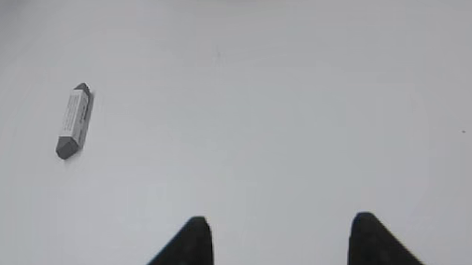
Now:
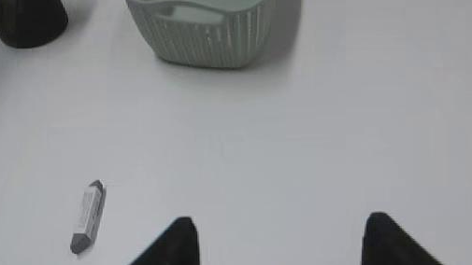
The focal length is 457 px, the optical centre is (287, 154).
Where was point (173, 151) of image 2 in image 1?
[165, 57]
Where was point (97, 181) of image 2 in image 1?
[83, 84]
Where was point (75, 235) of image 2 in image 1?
[61, 138]
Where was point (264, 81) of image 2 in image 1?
out of view
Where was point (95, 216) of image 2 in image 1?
[83, 121]
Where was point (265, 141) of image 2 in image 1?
[266, 47]
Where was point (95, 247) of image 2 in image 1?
[84, 153]
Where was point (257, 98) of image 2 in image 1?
[256, 2]
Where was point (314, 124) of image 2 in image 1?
[318, 31]
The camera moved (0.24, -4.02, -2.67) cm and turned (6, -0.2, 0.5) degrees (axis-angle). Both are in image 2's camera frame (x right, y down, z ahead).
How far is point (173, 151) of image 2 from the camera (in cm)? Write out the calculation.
In image 1: (165, 57)
Lens distortion: small
Corrected for the turn = (165, 57) rotated by (-6, 0.2, -0.5) degrees = (168, 107)
Shift in y = 107 - 151 = -44 px
Pixels from centre = 107 - 154 = -47 px
Depth = (focal length * move down - pixels from centre * move ahead) / shift = (457 * (-4.02) - (-47) * (-2.67)) / (-44) = (-1837.14 - 125.49) / (-44) = -1962.63 / (-44) = 44.6 cm
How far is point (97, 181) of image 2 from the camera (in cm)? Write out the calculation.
In image 1: (83, 84)
Lens distortion: small
Corrected for the turn = (83, 84) rotated by (-6, 0.2, -0.5) degrees = (87, 134)
Shift in y = 134 - 181 = -47 px
Pixels from centre = 134 - 154 = -20 px
Depth = (focal length * move down - pixels from centre * move ahead) / shift = (457 * (-4.02) - (-20) * (-2.67)) / (-47) = (-1837.14 - 53.4) / (-47) = -1890.54 / (-47) = 40.2 cm
